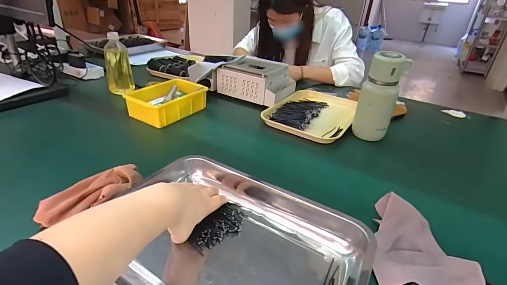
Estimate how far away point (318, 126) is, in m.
0.812
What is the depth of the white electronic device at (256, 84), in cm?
90.2
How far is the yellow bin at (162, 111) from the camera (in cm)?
78.2
